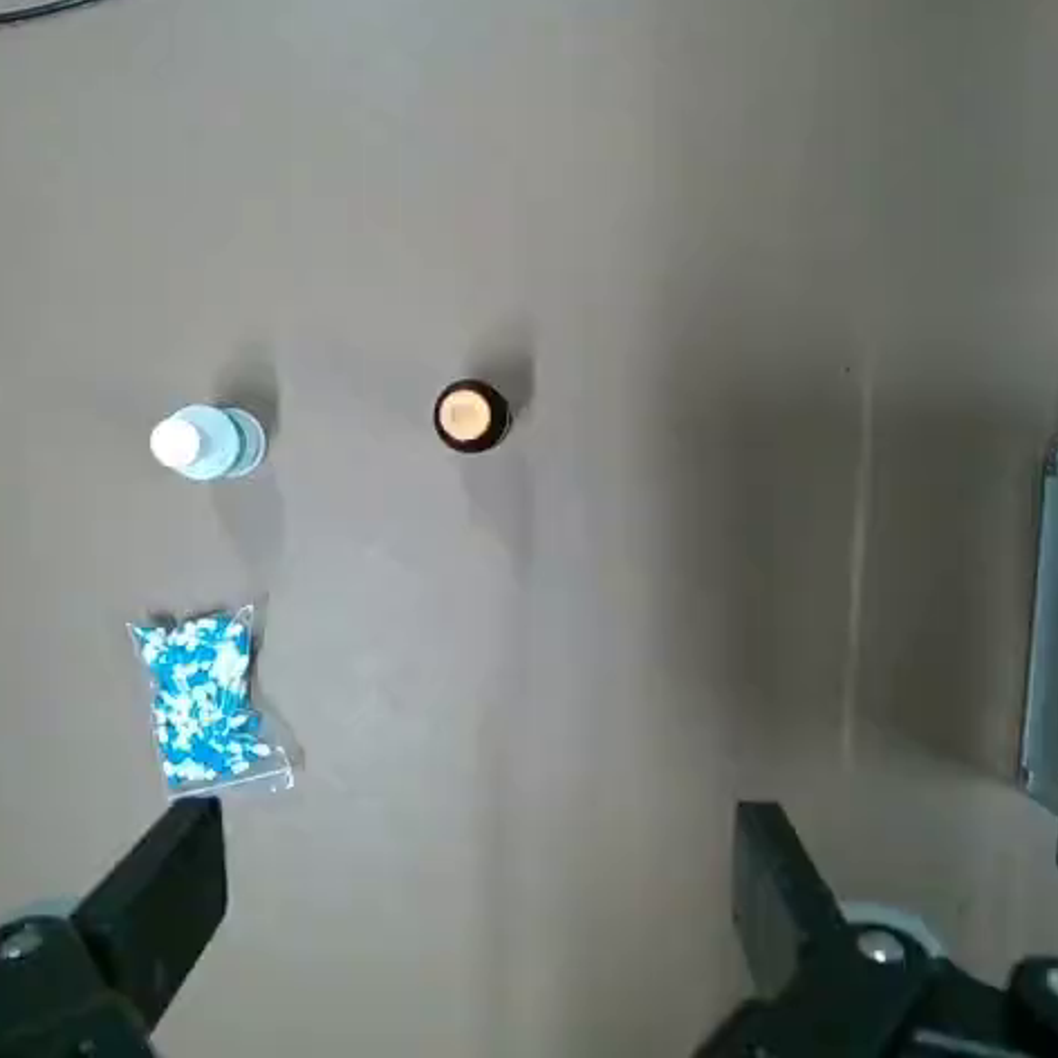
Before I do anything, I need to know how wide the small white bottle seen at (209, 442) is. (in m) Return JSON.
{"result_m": 0.045}
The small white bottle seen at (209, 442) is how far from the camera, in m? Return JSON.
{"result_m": 0.522}
